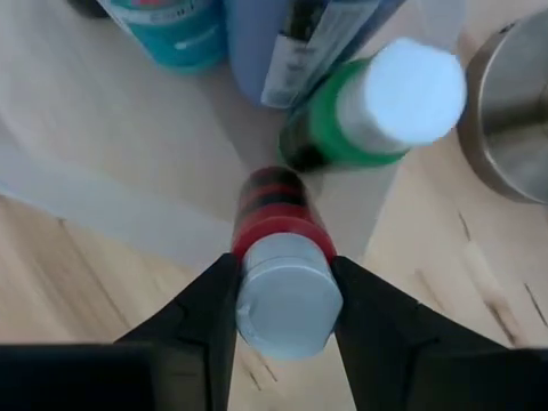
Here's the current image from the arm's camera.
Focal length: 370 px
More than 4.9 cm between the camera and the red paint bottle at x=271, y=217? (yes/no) yes
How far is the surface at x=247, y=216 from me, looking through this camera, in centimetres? 11.9 cm
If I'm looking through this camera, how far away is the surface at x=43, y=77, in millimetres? 180 mm
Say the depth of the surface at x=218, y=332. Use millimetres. 70 mm
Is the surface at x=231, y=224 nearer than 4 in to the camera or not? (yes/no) no
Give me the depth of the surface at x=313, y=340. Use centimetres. 9.0 cm
